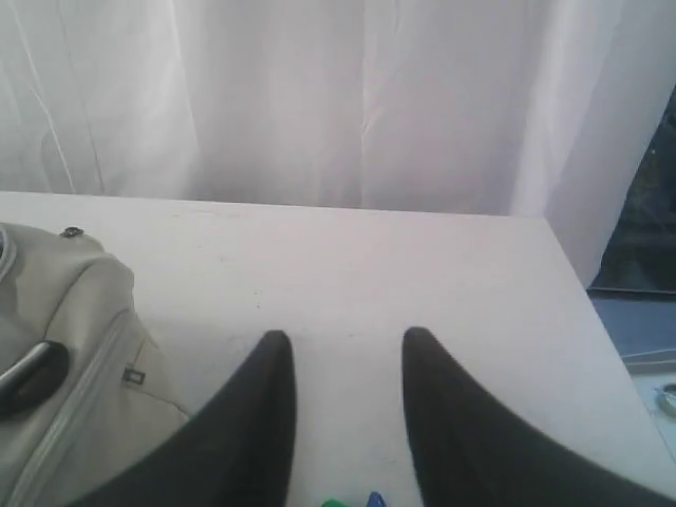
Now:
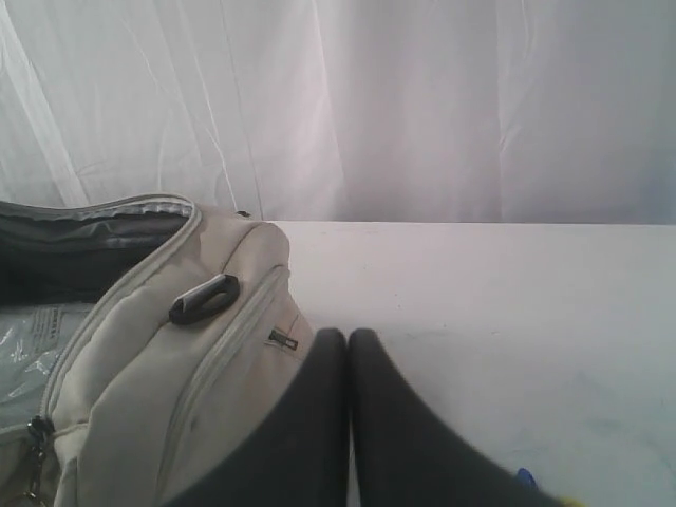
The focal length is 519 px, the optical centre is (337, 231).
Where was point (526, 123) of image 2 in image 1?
[388, 108]
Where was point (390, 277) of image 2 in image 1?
[249, 270]
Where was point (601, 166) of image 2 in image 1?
[453, 155]
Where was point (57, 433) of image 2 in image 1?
out of view
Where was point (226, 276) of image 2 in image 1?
[51, 344]
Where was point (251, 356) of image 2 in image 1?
[85, 449]
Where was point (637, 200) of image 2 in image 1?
[480, 187]
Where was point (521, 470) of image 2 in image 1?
[372, 495]
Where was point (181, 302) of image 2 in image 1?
out of view
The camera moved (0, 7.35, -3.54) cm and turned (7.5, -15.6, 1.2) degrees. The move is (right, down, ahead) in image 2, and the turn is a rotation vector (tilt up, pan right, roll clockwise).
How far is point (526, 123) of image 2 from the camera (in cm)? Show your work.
In image 1: (388, 108)
Lens distortion: small
Corrected for the turn = (388, 108) rotated by (-7.5, 15.6, -1.2) degrees = (534, 170)
Parallax in y = 170 - 123 = 47 px
Pixels from centre = 170 - 231 = -61 px
Depth = (focal length · move down - pixels from centre · move ahead) / parallax = (519 · 7.35 - (-61) · (-3.54)) / 47 = (3814.65 - 215.94) / 47 = 3598.71 / 47 = 76.6 cm
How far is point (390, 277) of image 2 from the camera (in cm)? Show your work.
In image 1: (249, 270)
Lens distortion: small
Corrected for the turn = (249, 270) rotated by (-7.5, 15.6, -1.2) degrees = (393, 340)
Parallax in y = 340 - 277 = 63 px
Pixels from centre = 340 - 231 = 109 px
Depth = (focal length · move down - pixels from centre · move ahead) / parallax = (519 · 7.35 - 109 · (-3.54)) / 63 = (3814.65 - (-385.86)) / 63 = 4200.51 / 63 = 66.7 cm
